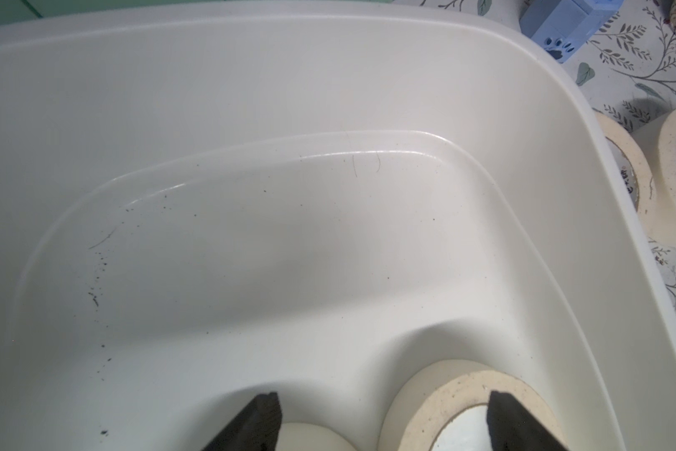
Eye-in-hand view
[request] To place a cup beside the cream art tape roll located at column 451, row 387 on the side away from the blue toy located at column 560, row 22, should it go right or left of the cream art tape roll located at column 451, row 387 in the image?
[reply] Left
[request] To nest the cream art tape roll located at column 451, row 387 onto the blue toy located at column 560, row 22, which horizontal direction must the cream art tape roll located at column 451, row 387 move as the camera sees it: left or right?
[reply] Right
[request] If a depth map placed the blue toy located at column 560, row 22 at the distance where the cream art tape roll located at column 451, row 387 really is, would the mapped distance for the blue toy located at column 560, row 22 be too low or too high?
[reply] Too low
